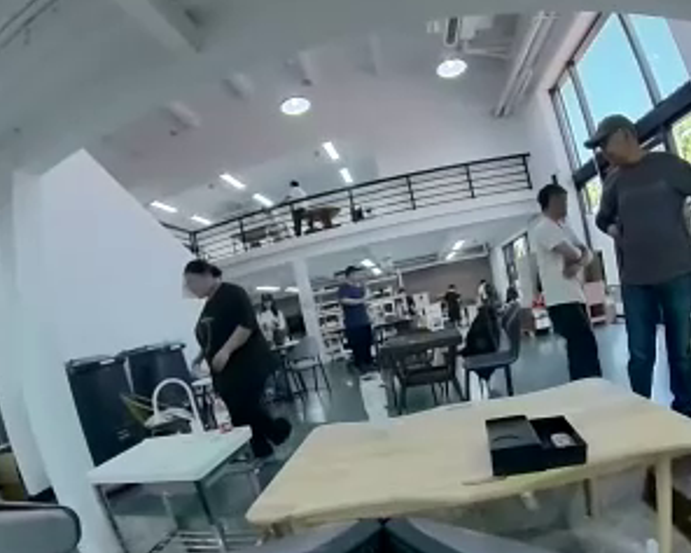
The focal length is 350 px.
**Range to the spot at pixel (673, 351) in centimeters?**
approx. 134 centimetres

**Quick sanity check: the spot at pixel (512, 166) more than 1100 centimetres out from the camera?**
nope

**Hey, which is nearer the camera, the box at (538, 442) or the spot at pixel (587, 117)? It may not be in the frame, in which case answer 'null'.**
the box at (538, 442)

